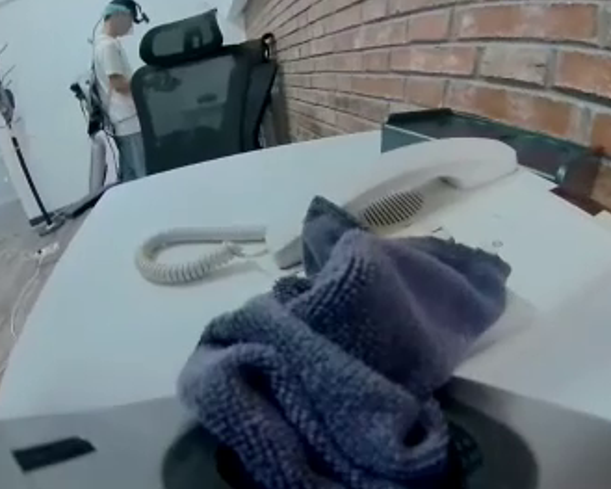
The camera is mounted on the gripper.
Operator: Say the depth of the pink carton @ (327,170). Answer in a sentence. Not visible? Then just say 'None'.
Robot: None
